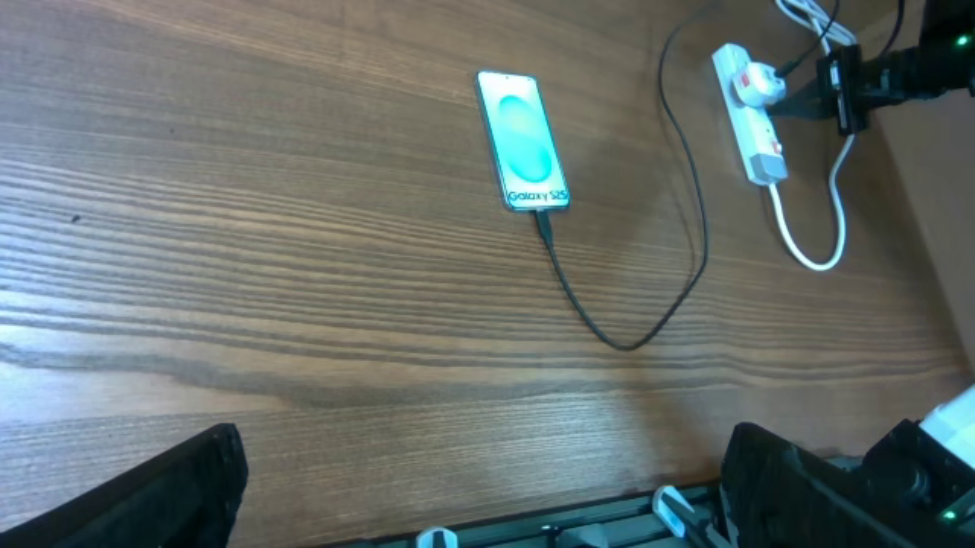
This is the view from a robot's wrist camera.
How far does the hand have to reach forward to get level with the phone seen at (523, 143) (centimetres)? about 40.7 cm
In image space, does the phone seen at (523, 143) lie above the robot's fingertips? yes
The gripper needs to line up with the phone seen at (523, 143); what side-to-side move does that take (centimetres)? right: 3.3 cm
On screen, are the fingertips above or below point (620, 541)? above
